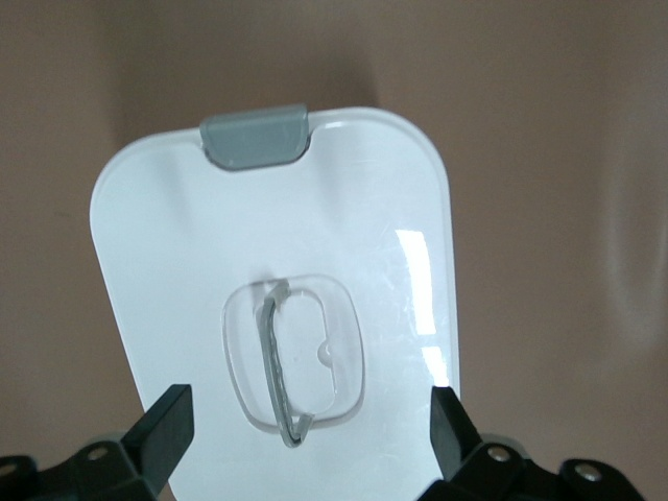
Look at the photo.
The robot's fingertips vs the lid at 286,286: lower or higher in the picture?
Lower.
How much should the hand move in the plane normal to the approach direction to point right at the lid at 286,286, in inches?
1.0 in left, then 1.2 in up.
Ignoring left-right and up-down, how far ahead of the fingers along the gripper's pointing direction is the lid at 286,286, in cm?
11.8 cm.
